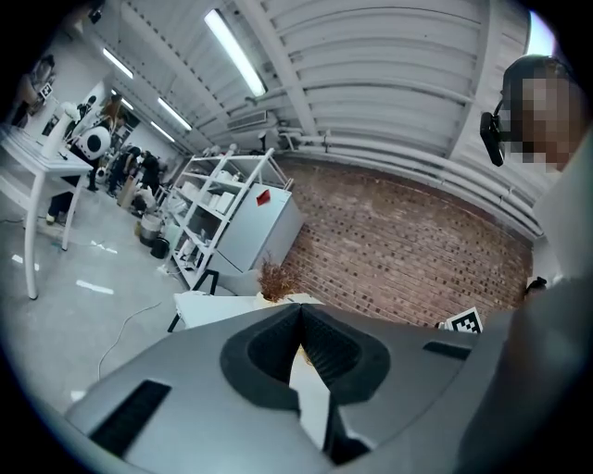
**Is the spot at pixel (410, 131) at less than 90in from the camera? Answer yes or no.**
yes

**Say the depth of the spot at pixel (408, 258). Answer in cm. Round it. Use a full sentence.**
From where the picture was taken, the spot at pixel (408, 258) is about 124cm away.

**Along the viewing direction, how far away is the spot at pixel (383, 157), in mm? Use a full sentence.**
Seen from the camera, the spot at pixel (383, 157) lies at a depth of 1405mm.

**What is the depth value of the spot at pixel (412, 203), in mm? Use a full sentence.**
Looking through the camera, the spot at pixel (412, 203) is about 1385mm away.

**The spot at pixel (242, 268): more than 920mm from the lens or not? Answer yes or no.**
yes

